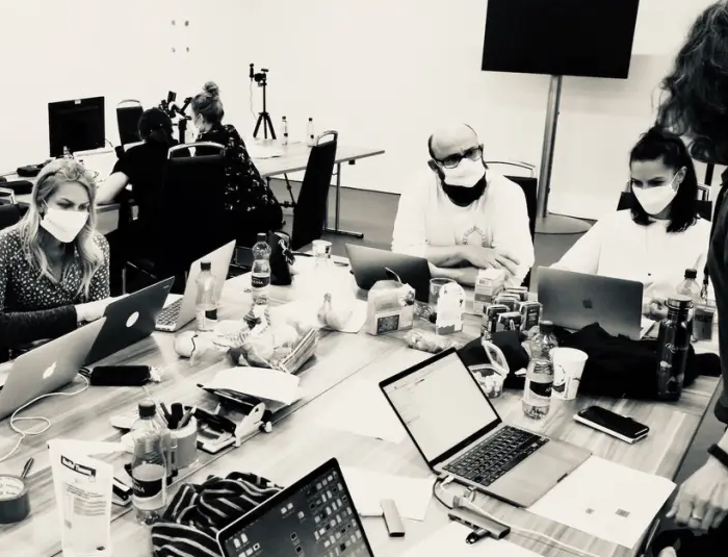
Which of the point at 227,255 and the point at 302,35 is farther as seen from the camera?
the point at 302,35

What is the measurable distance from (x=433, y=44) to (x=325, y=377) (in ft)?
21.1

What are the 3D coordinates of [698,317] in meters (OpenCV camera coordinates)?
(1.11, 0.13, 2.74)

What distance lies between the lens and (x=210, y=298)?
273cm

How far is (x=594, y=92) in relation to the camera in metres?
7.46

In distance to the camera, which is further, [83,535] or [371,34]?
[371,34]

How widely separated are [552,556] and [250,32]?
8611mm

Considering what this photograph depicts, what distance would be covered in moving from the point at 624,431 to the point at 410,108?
22.1 feet

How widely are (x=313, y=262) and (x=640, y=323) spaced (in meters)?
1.43

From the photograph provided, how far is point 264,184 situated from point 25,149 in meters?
3.18

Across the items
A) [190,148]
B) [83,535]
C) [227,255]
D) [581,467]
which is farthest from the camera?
[190,148]

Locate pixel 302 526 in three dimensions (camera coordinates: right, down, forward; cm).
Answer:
(-10, 40, 127)

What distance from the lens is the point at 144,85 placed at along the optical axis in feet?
26.4

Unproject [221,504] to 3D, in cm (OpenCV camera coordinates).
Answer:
(-27, 43, 151)

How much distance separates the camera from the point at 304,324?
2.51 meters

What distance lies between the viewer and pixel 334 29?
28.7 ft

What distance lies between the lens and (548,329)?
2.37 metres

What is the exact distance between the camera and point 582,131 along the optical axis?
758 centimetres

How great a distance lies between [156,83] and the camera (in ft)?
26.9

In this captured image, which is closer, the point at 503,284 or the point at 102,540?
the point at 102,540

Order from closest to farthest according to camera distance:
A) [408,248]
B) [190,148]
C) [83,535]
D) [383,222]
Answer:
[83,535] → [408,248] → [190,148] → [383,222]

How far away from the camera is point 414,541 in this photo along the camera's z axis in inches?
61.4

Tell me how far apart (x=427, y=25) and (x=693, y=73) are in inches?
269
